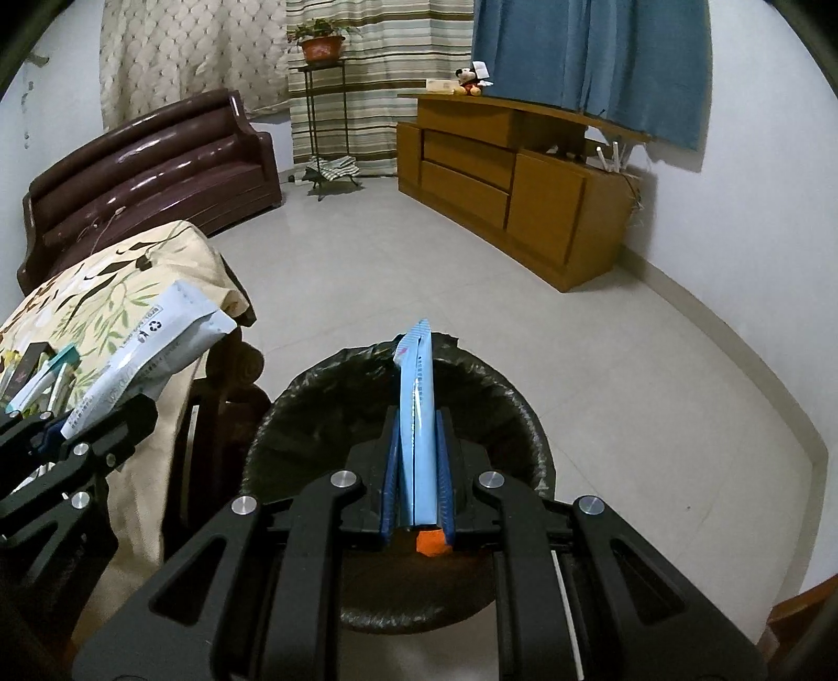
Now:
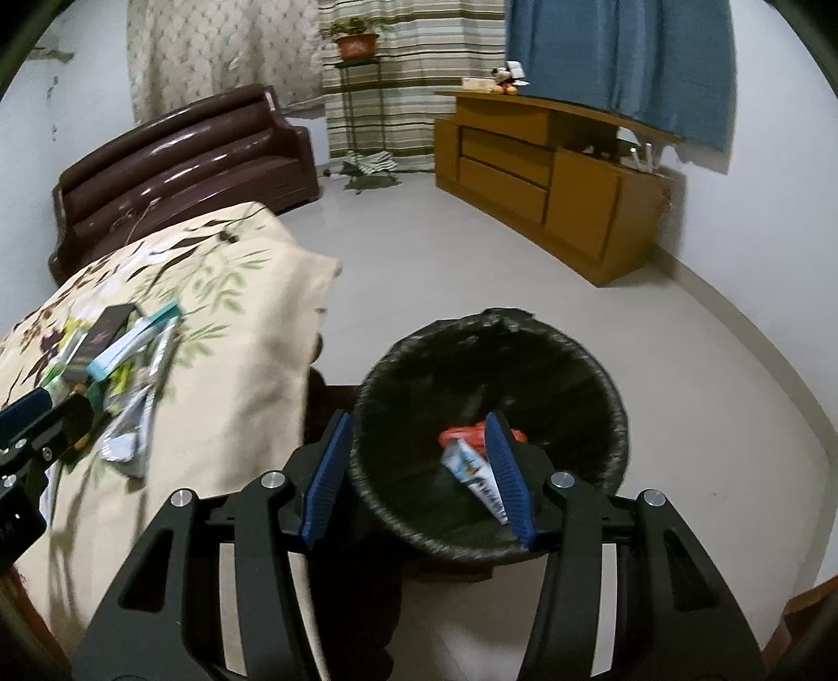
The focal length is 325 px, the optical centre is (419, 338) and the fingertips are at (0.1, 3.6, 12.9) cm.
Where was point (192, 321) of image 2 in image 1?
[84, 364]
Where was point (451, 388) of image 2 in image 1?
[364, 421]
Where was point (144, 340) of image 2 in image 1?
[46, 384]
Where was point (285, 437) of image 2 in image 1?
[152, 489]
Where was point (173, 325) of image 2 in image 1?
[64, 370]
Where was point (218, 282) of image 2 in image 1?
[111, 321]
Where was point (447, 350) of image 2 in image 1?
[354, 381]
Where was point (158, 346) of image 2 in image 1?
[52, 392]
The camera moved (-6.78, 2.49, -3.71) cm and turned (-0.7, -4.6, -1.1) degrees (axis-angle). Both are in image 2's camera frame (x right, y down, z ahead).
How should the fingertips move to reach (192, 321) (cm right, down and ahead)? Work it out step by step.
In image 1: (84, 364)
Lens distortion: too large to triangulate
Depth by eye ~ 19.5 cm
Right of the camera ~ -16.7 cm
Down from the camera ~ -1.2 cm
Offset = (right, down, depth) - fingertips = (-16.7, -1.2, 19.5) - (0.1, 3.6, 12.9) = (-16.8, -4.8, 6.6) cm
Between the fingers? no
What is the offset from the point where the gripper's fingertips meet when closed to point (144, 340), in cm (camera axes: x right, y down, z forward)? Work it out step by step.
In image 1: (46, 384)
Lens distortion: too large to triangulate
Depth by eye ~ 16.0 cm
Right of the camera ~ -18.7 cm
Down from the camera ~ 0.2 cm
Offset = (right, down, depth) - fingertips = (-18.7, 0.2, 16.0) - (0.1, 3.6, 12.9) = (-18.8, -3.4, 3.1) cm
Between the fingers? no
